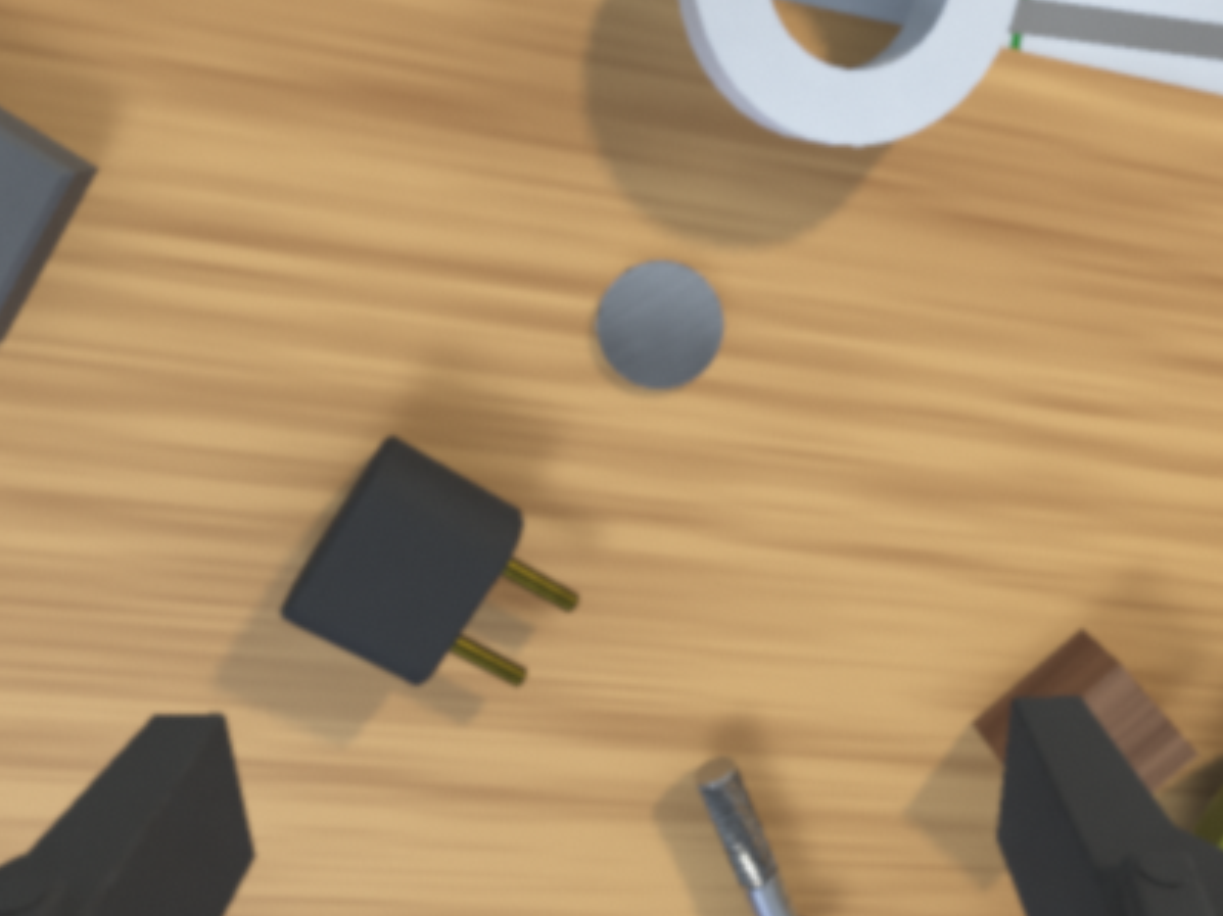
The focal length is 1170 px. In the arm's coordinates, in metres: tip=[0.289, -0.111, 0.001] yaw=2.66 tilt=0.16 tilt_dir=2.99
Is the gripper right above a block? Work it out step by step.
Block: at (1, 212)
Spot straight below the gripper: (580, 525)
Offset right in the image ≈ -0.088 m
Offset up in the image ≈ 0.065 m
Image right, in the arm's axes = (cos(yaw), sin(yaw)) = (cos(2.66), sin(2.66)) = (-0.886, 0.463)
Image up, in the arm's axes = (-sin(yaw), cos(yaw)) = (-0.463, -0.886)
Move = offset right · image right + offset up · image up = -0.088 · (-0.886, 0.463) + 0.065 · (-0.463, -0.886) = (0.048, -0.098) m
New position = tip + move = (0.289, -0.111) + (0.048, -0.098) = (0.337, -0.209) m
Distance to move = √(0.048² + (-0.098)²) = 0.109 m
Lined up (within 0.02 m)? 0.109 ≥ 0.02, so no
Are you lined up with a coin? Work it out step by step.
Coin: at (660, 326)
Spot straight below the gripper: (580, 525)
Offset right in the image ≈ 0.018 m
Offset up in the image ≈ 0.040 m
Image right, in the arm's axes = (cos(yaw), sin(yaw)) = (cos(2.66), sin(2.66)) = (-0.886, 0.463)
Image up, in the arm's axes = (-sin(yaw), cos(yaw)) = (-0.463, -0.886)
Move = offset right · image right + offset up · image up = 0.018 · (-0.886, 0.463) + 0.040 · (-0.463, -0.886) = (-0.034, -0.027) m
New position = tip + move = (0.289, -0.111) + (-0.034, -0.027) = (0.255, -0.138) m
Distance to move = √((-0.034)² + (-0.027)²) = 0.043 m
Lined up (within 0.02 m)? 0.043 ≥ 0.02, so no
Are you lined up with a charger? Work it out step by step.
Charger: at (415, 568)
Spot straight below the gripper: (580, 525)
Offset right in the image ≈ -0.030 m
Offset up in the image ≈ 0.002 m
Image right, in the arm's axes = (cos(yaw), sin(yaw)) = (cos(2.66), sin(2.66)) = (-0.886, 0.463)
Image up, in the arm's axes = (-sin(yaw), cos(yaw)) = (-0.463, -0.886)
Move = offset right · image right + offset up · image up = -0.030 · (-0.886, 0.463) + 0.002 · (-0.463, -0.886) = (0.026, -0.016) m
New position = tip + move = (0.289, -0.111) + (0.026, -0.016) = (0.315, -0.127) m
Distance to move = √(0.026² + (-0.016)²) = 0.031 m
Lined up (within 0.02 m)? 0.031 ≥ 0.02, so no
